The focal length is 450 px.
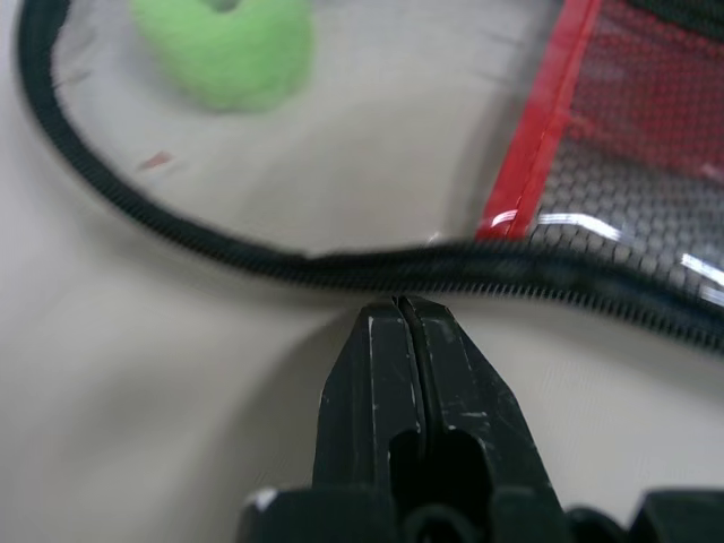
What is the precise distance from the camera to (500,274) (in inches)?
3.44

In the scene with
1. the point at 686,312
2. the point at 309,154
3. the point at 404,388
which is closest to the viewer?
the point at 404,388

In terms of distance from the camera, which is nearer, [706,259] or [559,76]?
[706,259]

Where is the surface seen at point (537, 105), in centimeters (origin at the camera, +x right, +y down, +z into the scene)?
(4.9, -4.7, 12.3)

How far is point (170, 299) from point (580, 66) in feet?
0.426

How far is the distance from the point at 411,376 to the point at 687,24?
5.95 inches

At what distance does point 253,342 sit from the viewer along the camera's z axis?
0.096 metres

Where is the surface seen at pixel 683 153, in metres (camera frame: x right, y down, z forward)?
(0.084, -0.032, 0.116)

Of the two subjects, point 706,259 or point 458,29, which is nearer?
point 706,259

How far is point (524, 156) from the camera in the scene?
108mm

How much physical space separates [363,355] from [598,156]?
8.3 cm

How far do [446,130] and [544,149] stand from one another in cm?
2.8

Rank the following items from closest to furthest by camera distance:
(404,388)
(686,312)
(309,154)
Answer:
1. (404,388)
2. (686,312)
3. (309,154)

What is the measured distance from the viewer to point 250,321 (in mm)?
98

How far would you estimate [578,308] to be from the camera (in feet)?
0.294

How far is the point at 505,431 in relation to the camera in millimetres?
60

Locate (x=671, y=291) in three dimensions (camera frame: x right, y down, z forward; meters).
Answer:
(0.061, 0.003, 0.088)

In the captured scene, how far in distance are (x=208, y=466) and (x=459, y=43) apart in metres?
0.137

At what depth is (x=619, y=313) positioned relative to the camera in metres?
0.088

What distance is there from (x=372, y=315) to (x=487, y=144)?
0.069m

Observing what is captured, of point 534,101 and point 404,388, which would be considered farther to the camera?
point 534,101

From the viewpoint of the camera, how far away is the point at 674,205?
0.105 metres

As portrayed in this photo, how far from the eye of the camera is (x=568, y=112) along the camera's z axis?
119mm
